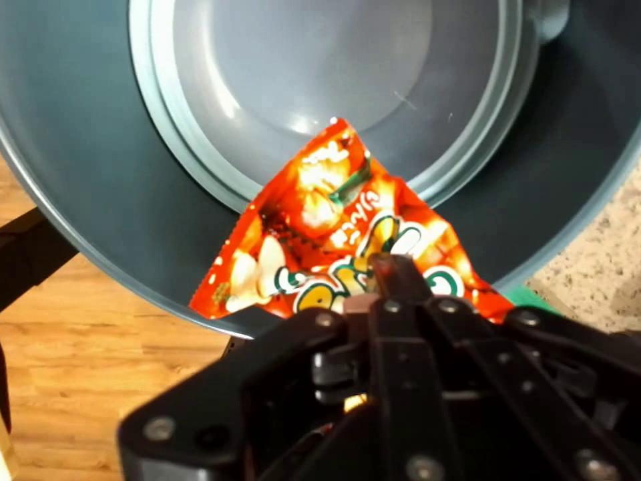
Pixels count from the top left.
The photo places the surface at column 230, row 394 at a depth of 0.094 m.
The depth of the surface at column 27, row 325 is 1.590 m.
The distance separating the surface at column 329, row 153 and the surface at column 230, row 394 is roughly 0.099 m.
